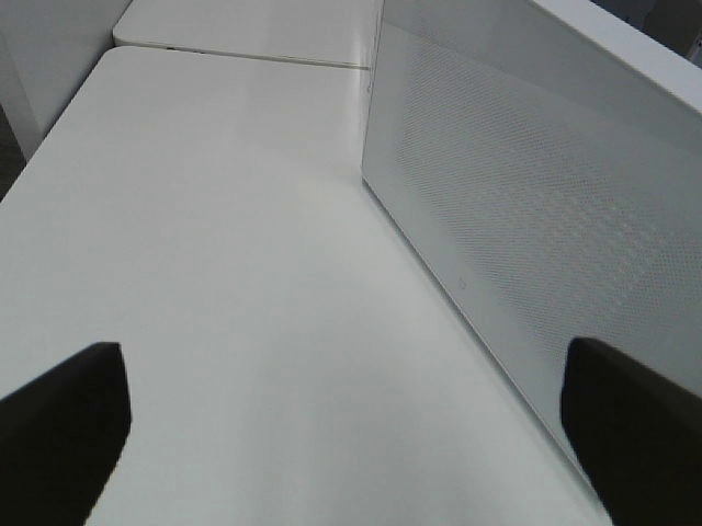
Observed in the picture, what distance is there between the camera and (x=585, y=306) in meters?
0.312

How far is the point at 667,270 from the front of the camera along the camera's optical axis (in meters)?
0.257

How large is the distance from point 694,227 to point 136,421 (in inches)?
13.40

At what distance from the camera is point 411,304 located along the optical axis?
44.3cm

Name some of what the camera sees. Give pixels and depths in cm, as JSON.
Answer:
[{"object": "door", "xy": [516, 219], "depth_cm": 34.6}]

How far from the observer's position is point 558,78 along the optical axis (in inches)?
11.18

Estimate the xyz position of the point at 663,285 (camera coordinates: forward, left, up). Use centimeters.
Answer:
(26.2, -15.0, -2.2)

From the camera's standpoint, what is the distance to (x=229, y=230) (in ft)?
1.590

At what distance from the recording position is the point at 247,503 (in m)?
0.332

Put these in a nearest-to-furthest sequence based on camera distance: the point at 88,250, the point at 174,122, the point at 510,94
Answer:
the point at 510,94 → the point at 88,250 → the point at 174,122

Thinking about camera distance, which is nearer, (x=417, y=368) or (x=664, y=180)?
(x=664, y=180)

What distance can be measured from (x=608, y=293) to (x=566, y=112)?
9.9cm

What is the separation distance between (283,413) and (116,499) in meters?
0.111

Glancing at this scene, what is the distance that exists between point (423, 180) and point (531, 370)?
0.539 ft

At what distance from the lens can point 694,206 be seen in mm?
236

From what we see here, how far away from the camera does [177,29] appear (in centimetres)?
71.7

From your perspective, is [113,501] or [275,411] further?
[275,411]

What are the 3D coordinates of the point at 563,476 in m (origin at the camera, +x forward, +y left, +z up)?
(0.360, -0.141, -0.156)
